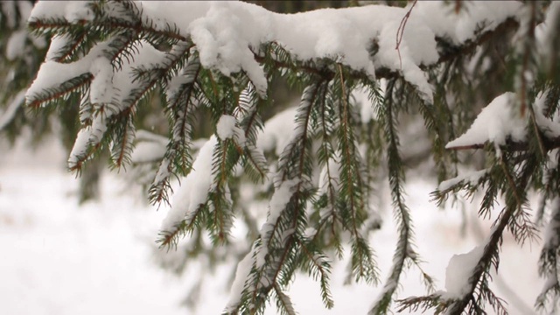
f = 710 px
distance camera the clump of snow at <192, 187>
about 92.6 centimetres
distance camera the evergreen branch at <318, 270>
about 95.7 centimetres
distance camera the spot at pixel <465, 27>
about 106.8 centimetres
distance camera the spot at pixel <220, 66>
about 82.3 centimetres
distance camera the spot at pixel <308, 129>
about 99.3 centimetres
